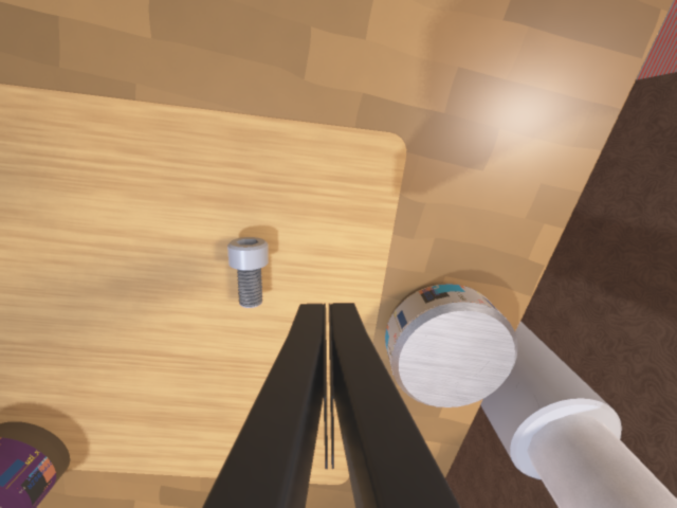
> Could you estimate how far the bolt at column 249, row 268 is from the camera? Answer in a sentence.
I'd estimate 19.4 cm.
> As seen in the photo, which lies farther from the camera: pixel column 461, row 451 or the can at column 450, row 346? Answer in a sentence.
I think pixel column 461, row 451.
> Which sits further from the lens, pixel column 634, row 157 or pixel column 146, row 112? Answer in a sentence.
I think pixel column 634, row 157.
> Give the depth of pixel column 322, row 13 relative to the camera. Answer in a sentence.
The camera is 17.2 cm from pixel column 322, row 13.
